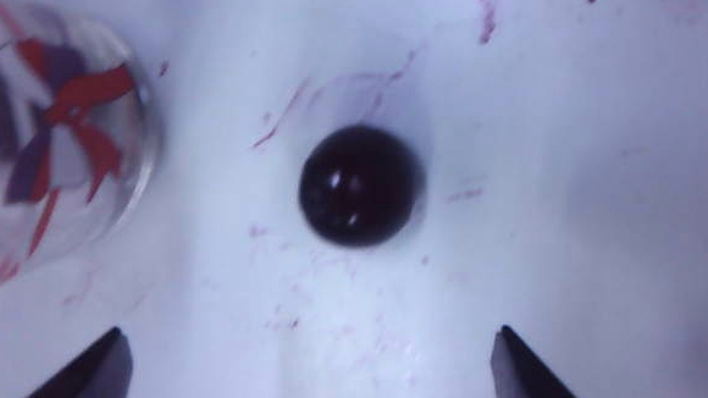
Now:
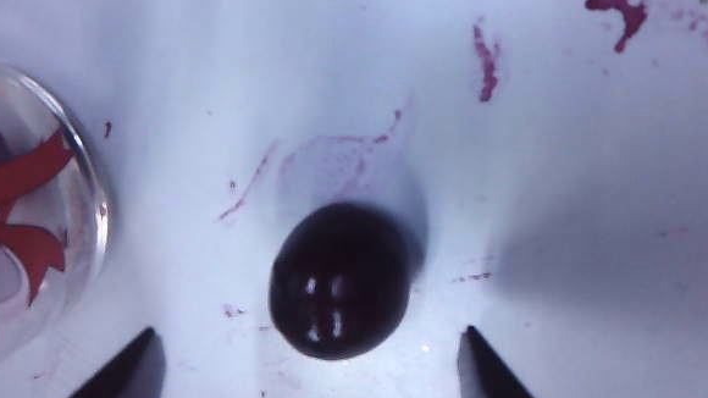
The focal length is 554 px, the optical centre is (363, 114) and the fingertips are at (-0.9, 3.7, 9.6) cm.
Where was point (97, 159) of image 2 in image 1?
[150, 95]
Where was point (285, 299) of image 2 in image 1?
[313, 191]
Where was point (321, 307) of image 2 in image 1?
[342, 200]
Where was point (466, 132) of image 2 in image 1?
[467, 69]
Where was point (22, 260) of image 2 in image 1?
[90, 157]
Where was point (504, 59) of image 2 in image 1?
[501, 8]
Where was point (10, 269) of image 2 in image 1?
[81, 161]
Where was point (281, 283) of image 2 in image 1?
[310, 178]
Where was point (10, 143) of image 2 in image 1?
[86, 64]
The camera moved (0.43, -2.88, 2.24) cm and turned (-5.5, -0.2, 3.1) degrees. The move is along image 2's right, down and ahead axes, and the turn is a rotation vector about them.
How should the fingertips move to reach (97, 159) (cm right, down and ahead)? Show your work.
Same point in image 1: (150, 95)
Lens distortion: small
Without the rotation = (150, 95) rotated by (5.5, 0.2, -3.1) degrees = (149, 53)
Parallax in y = 53 − 159 = -106 px
Pixels from centre = 53 − 114 = -61 px
Depth = (focal length × move down − pixels from centre × move ahead) / parallax = (554 × (-2.88) − (-61) × 2.24) / (-106) = (-1595.52 − (-136.64)) / (-106) = -1458.88 / (-106) = 13.8 cm
Right of the camera = (x − centre x) × depth / focal length = (97 − 363) × 13.8 / 554 = -6.6 cm
Down from the camera = (y − centre y) × depth / focal length = (159 − 114) × 13.8 / 554 = 1.1 cm
Offset = (right, down, depth) − fingertips = (-6.6, 1.1, 13.8) − (-0.9, 3.7, 9.6) = (-5.7, -2.6, 4.2) cm
Would closing now pinch that exact spot? no
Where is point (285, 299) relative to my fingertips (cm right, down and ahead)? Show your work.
Same point in image 1: (313, 191)
Lens distortion: small
Without the rotation = (313, 191) rotated by (5.5, 0.2, -3.1) degrees = (318, 140)
Parallax in y = 140 − 299 = -159 px
Pixels from centre = 140 − 114 = 26 px
Depth = (focal length × move down − pixels from centre × move ahead) / parallax = (554 × (-2.88) − 26 × 2.24) / (-159) = (-1595.52 − 58.24) / (-159) = -1653.76 / (-159) = 10.4 cm
Right of the camera = (x − centre x) × depth / focal length = (285 − 363) × 10.4 / 554 = -1.5 cm
Down from the camera = (y − centre y) × depth / focal length = (299 − 114) × 10.4 / 554 = 3.5 cm
Offset = (right, down, depth) − fingertips = (-1.5, 3.5, 10.4) − (-0.9, 3.7, 9.6) = (-0.6, -0.2, 0.8) cm
Would closing now pinch that exact spot? maybe
